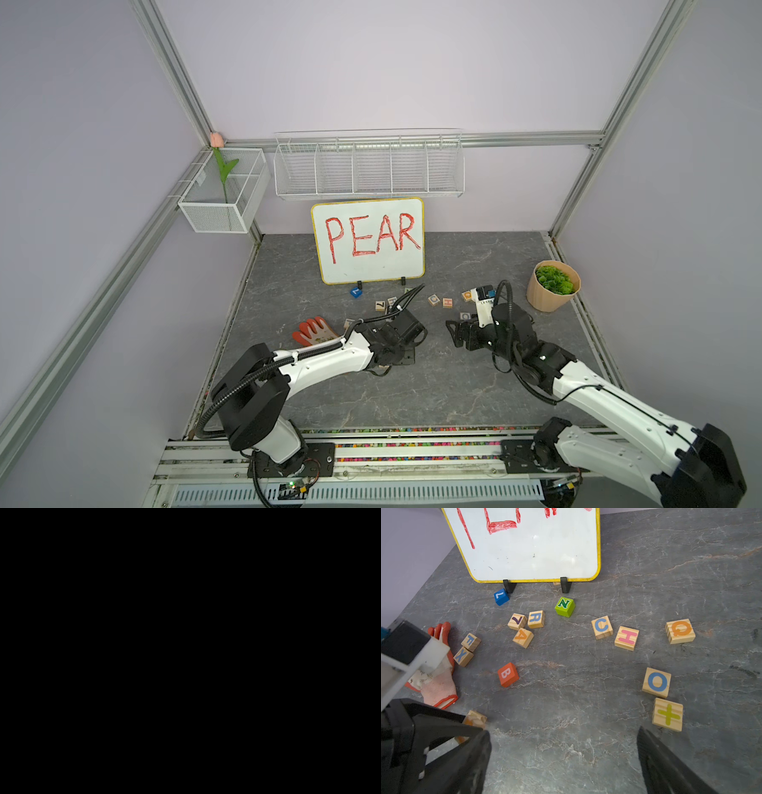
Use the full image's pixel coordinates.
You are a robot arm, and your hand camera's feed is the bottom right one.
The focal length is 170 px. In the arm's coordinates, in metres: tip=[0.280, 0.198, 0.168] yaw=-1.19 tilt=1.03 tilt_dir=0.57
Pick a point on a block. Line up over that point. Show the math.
Block: at (523, 637)
Where the gripper would land: (599, 748)
Gap right in the picture ~ -0.125 m
Gap up in the picture ~ 0.172 m
Picture right, in the arm's axes = (cos(yaw), sin(yaw)) = (cos(-1.19), sin(-1.19)) = (0.372, -0.928)
Picture up, in the arm's axes = (-sin(yaw), cos(yaw)) = (0.928, 0.372)
Move = gap right * picture right + gap up * picture up = -0.125 * (0.372, -0.928) + 0.172 * (0.928, 0.372) = (0.113, 0.180) m
Target = tip + move = (0.280, 0.198) + (0.113, 0.180) = (0.393, 0.378) m
Length of the move = sqrt(0.113**2 + 0.180**2) = 0.213 m
Already lined up (within 0.02 m)? 0.213 >= 0.02, so no
